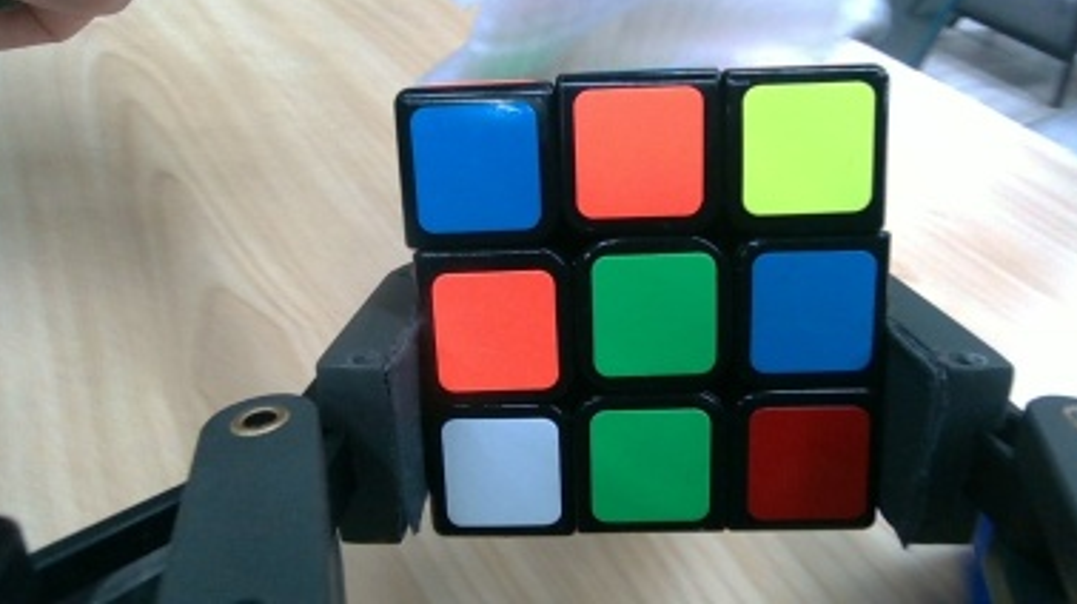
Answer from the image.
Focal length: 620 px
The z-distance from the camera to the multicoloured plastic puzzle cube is 7.7 cm.
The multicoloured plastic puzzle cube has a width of 5.8 cm.
